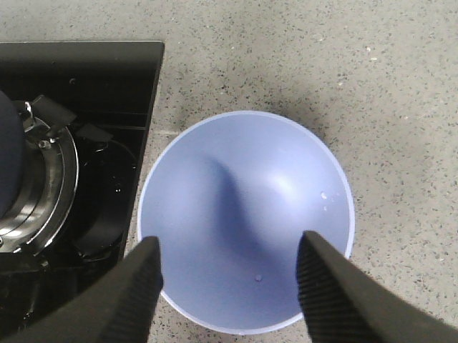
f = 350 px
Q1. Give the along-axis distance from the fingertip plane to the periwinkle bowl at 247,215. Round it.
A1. ~6 in

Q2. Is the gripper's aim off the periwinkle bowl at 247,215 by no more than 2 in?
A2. no

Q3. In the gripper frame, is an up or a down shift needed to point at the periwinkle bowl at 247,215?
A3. down

